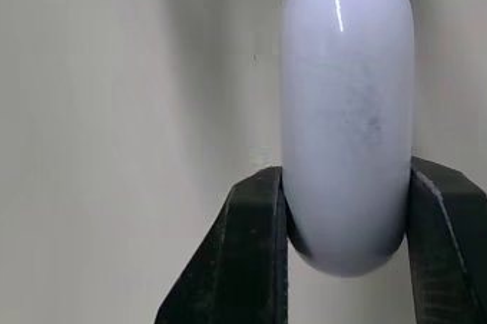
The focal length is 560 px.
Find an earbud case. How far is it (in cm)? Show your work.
Location: (347, 109)
Opposite edges: (282, 116), (413, 116)
Span in pixels = 413 - 282 = 131 px
True span ≈ 1.9 cm
Distance from the camera = focal length * true span / span in pixels = 560 * 1.9 / 131 = 8.1 cm
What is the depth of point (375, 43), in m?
0.078
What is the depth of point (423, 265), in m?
0.080
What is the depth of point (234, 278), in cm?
6.7
